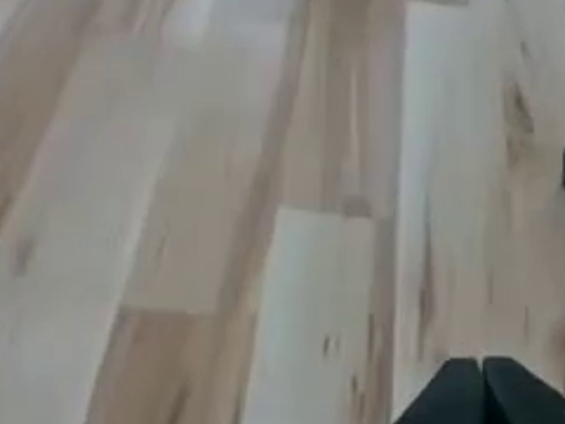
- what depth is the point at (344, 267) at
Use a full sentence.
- From the lens, the point at (344, 267) is about 10.4in away.
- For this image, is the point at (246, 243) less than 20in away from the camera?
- yes
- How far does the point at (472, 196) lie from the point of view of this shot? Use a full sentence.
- The scene depth at the point at (472, 196) is 11.3in.
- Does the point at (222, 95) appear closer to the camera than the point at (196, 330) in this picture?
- no
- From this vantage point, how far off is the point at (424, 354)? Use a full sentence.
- The depth of the point at (424, 354) is 9.5in.
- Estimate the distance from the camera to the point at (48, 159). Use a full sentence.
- In this image, the depth of the point at (48, 159) is roughly 11.5in.
